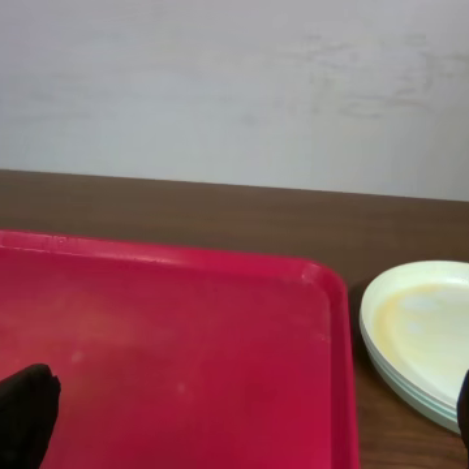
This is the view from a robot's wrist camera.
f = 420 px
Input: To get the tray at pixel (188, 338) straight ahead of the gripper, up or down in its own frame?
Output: Down.
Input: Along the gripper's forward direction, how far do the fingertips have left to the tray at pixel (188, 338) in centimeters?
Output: 20.8 cm.
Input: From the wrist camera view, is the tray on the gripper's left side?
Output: Yes.
